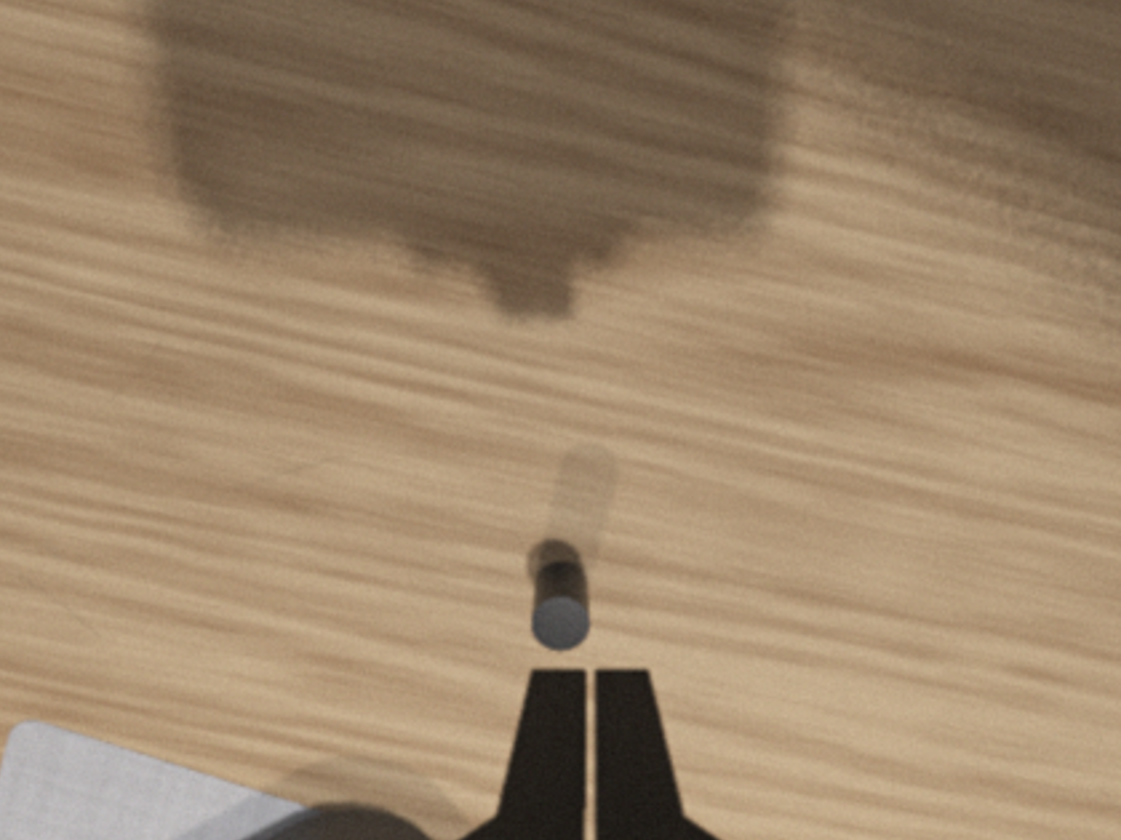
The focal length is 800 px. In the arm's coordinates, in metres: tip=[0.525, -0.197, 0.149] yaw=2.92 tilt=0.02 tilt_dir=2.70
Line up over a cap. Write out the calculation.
Cap: at (561, 606)
Going straight down, the gripper lands at: (580, 457)
Offset right in the image ≈ -0.007 m
Offset up in the image ≈ -0.039 m
Image right, in the arm's axes = (cos(yaw), sin(yaw)) = (cos(2.92), sin(2.92)) = (-0.976, 0.220)
Image up, in the arm's axes = (-sin(yaw), cos(yaw)) = (-0.220, -0.976)
Move = offset right × image right + offset up × image up = -0.007 × (-0.976, 0.220) + (-0.039) × (-0.220, -0.976) = (0.015, 0.037) m
Target = tip + move = (0.525, -0.197) + (0.015, 0.037) = (0.540, -0.160) m
Length of the move = √(0.015² + 0.037²) = 0.040 m
Already lined up (within 0.02 m)? 0.040 ≥ 0.02, so no
